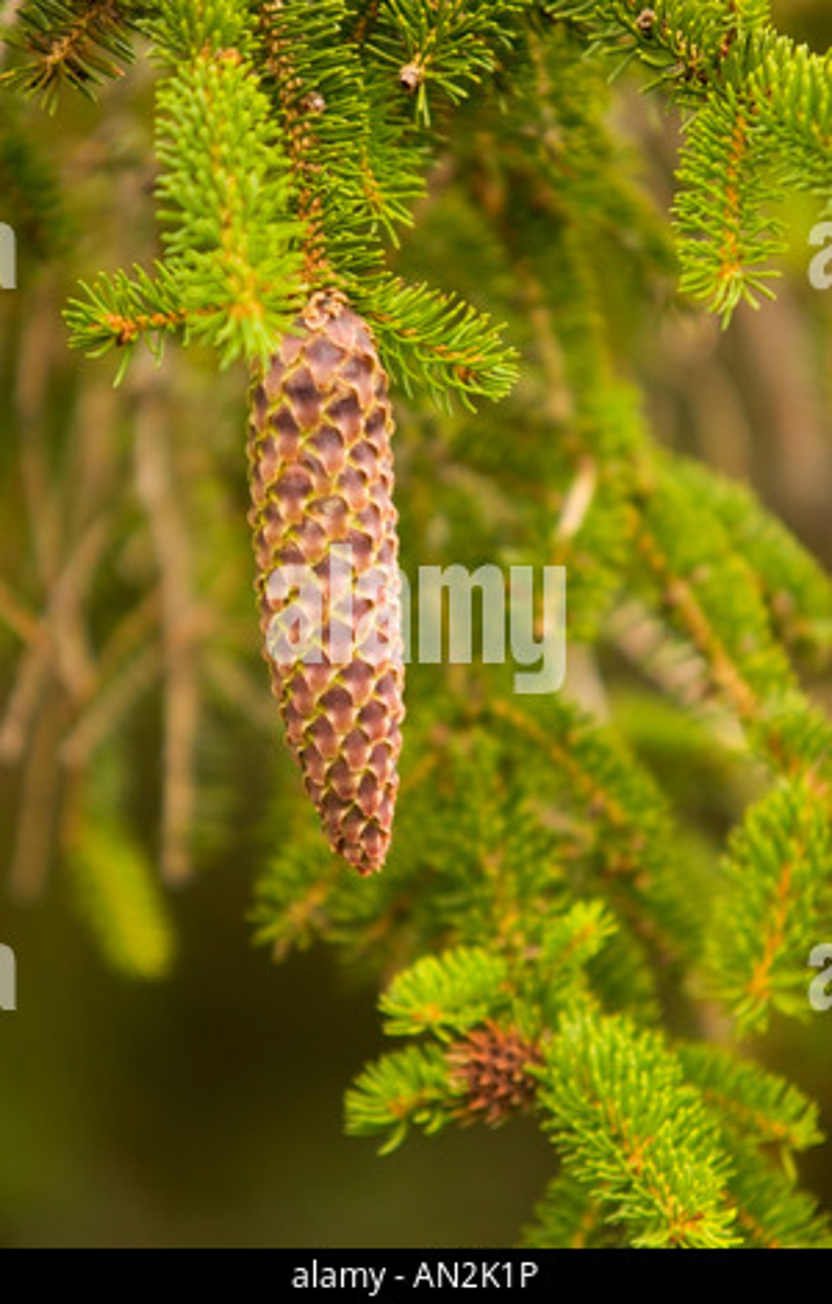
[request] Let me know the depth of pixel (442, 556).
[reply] 654 millimetres
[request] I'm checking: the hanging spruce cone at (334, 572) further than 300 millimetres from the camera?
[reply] Yep
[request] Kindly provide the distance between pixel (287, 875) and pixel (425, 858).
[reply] 43 millimetres
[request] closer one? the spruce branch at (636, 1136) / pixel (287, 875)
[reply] The spruce branch at (636, 1136)
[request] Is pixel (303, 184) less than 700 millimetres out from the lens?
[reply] Yep
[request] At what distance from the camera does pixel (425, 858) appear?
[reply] 605 millimetres
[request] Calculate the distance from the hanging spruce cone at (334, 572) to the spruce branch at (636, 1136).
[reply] 149 millimetres
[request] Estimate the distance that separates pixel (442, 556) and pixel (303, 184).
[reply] 204 millimetres
